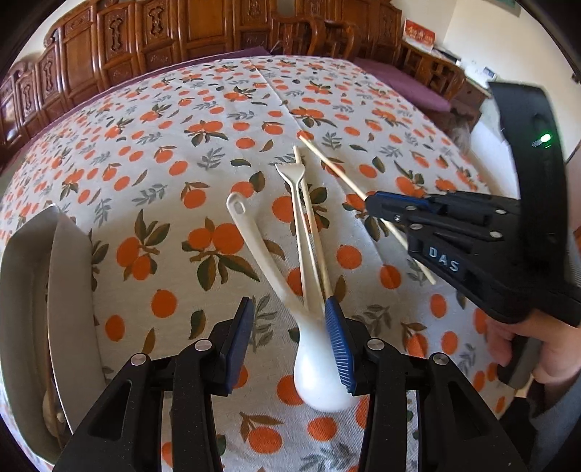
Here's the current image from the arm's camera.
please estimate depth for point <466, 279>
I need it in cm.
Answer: 8.2 cm
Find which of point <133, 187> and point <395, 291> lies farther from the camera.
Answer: point <133, 187>
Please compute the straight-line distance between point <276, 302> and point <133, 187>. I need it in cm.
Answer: 18.4 cm
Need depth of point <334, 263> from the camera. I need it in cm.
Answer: 16.4 cm
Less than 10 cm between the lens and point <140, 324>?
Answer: no
